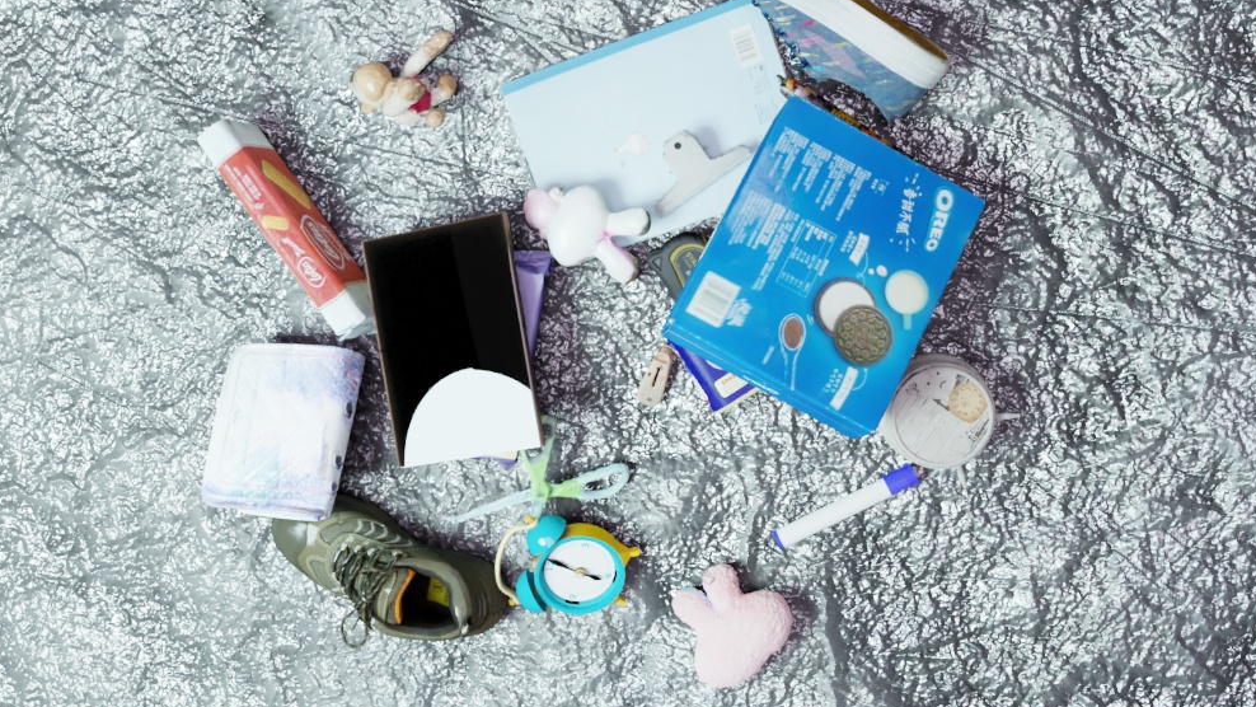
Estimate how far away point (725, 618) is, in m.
1.06
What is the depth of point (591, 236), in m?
1.04
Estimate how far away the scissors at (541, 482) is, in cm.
108.5
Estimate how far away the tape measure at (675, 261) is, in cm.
106.6
